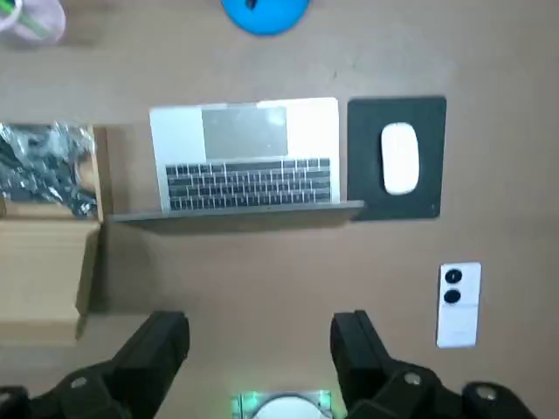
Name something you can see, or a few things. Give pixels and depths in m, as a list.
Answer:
- table (262,280): 0.612 m

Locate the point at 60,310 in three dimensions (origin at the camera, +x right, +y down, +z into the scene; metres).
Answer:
(-0.336, 0.148, 0.507)

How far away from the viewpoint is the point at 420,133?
561 mm

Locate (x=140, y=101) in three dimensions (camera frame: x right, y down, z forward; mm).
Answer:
(-231, -182, 547)

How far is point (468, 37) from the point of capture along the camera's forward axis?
0.531 m

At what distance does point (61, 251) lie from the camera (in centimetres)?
53.1

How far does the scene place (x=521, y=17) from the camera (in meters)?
0.527

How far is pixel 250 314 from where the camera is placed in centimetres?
62.6

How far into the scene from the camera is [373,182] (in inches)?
22.73

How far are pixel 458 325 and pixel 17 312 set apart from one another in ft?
2.470

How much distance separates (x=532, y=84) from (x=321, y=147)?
358 mm

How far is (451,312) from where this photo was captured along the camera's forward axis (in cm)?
62.8

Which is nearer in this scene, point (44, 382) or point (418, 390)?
point (418, 390)

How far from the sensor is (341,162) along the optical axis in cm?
57.0

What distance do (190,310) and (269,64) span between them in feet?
1.481

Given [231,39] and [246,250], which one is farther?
[246,250]

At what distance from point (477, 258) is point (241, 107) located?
0.494 metres
